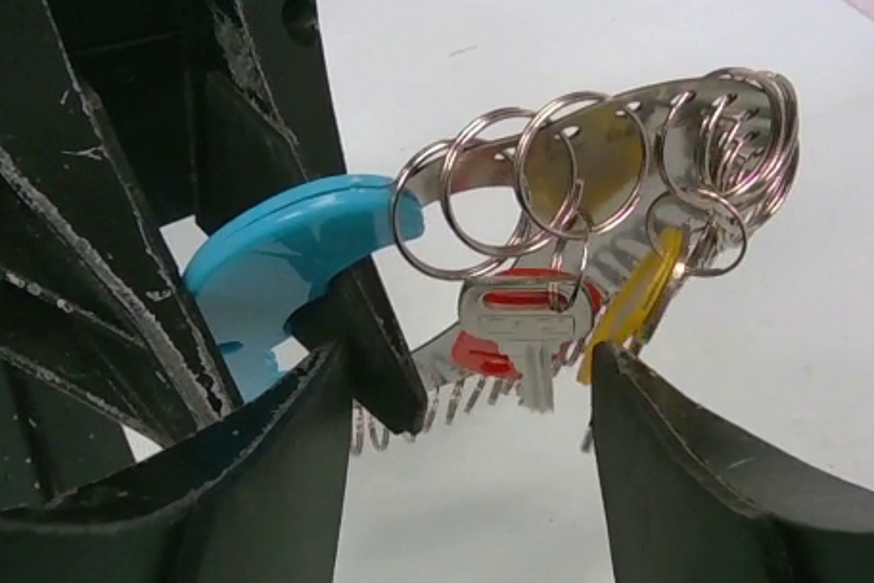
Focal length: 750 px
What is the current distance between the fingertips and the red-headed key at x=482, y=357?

0.4 cm.

